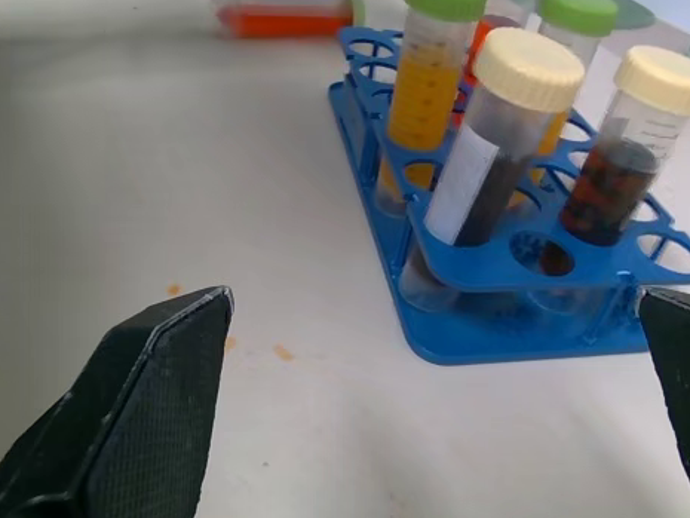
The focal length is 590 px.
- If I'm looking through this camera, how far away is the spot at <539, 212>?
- About 25.7 cm from the camera.
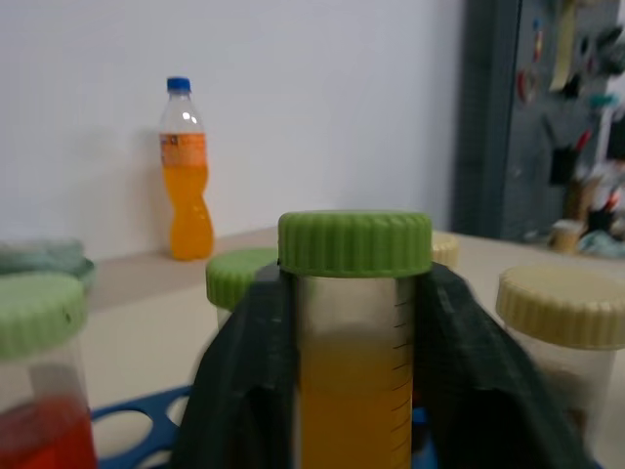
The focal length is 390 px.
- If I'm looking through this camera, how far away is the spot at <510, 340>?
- About 7.1 cm from the camera.
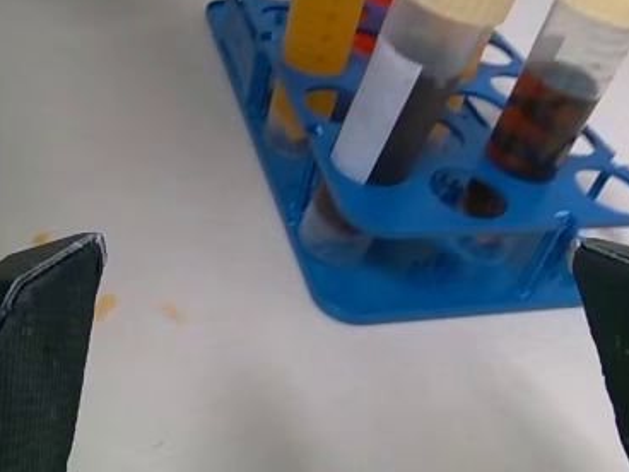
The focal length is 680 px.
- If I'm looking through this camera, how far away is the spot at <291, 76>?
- About 27.0 cm from the camera.
